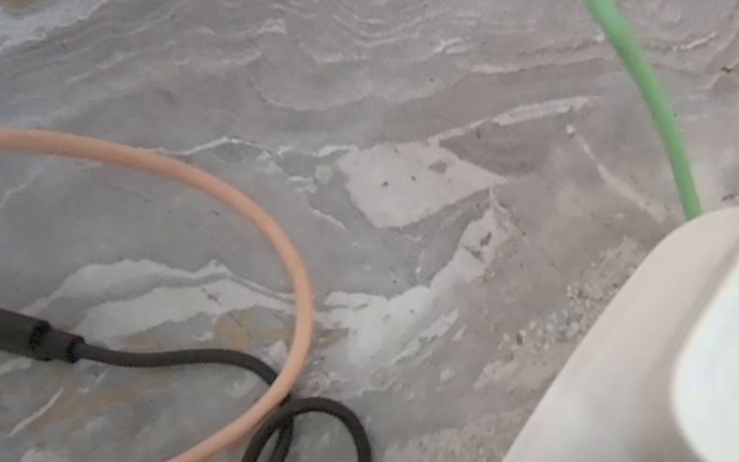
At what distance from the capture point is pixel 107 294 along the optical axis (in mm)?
161

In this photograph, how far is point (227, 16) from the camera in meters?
0.177

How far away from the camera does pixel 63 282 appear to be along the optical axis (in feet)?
0.539

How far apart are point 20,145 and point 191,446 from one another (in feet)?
0.260

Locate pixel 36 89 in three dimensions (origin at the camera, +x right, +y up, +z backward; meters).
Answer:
(-0.076, 0.030, -0.181)

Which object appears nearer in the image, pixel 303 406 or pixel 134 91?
pixel 303 406

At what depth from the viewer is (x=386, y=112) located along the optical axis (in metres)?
0.160

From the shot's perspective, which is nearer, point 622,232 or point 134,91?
point 622,232

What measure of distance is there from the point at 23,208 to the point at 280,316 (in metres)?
0.065

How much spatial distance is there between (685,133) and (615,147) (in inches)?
0.68

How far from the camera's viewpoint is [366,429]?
137 millimetres

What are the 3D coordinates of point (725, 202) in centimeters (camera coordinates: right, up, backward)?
(8.2, 0.7, -13.5)

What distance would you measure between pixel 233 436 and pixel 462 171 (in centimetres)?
7.4

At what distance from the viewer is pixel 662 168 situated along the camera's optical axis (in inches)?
5.54

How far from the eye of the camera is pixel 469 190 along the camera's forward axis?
15.0 centimetres

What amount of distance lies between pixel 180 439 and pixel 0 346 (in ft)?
0.144

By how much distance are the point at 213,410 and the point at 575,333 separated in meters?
0.080

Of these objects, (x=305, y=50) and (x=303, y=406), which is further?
(x=305, y=50)

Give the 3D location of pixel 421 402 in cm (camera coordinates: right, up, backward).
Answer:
(1.2, -3.5, -13.7)

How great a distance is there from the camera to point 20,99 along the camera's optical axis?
0.181 m

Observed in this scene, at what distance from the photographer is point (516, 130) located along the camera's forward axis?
0.497 ft
